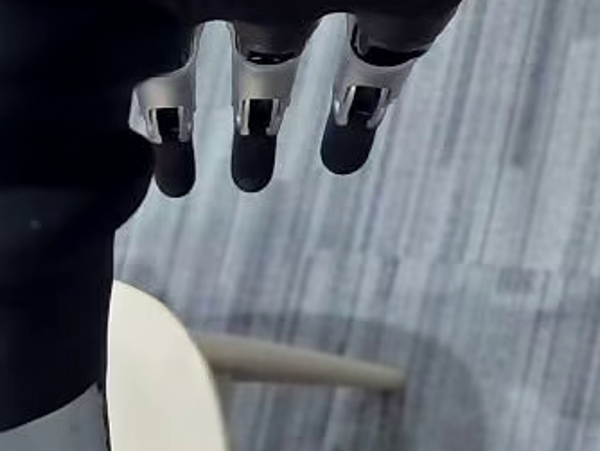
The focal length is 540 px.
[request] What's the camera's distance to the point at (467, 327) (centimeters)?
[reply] 61.6 cm
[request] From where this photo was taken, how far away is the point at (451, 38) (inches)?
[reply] 29.4 in
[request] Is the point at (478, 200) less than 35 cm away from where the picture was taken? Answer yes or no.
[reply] no
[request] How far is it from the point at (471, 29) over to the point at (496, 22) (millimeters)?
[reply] 27 mm
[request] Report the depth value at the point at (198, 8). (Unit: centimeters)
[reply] 6.7 cm
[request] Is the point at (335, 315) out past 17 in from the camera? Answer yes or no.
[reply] yes
